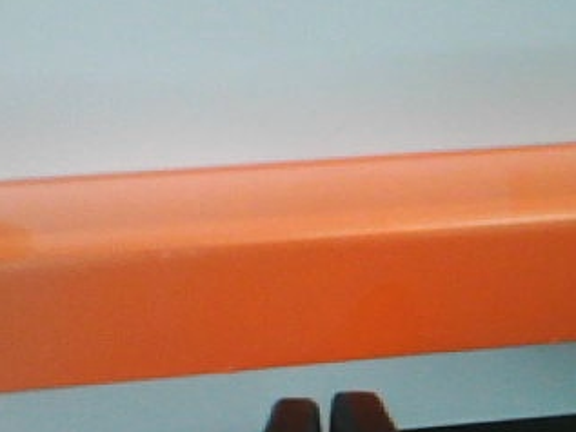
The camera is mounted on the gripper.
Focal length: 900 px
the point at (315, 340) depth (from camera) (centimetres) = 13.3
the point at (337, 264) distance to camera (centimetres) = 12.9
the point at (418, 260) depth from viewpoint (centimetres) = 13.0
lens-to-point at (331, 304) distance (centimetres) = 13.1
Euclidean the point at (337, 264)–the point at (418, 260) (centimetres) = 1.2
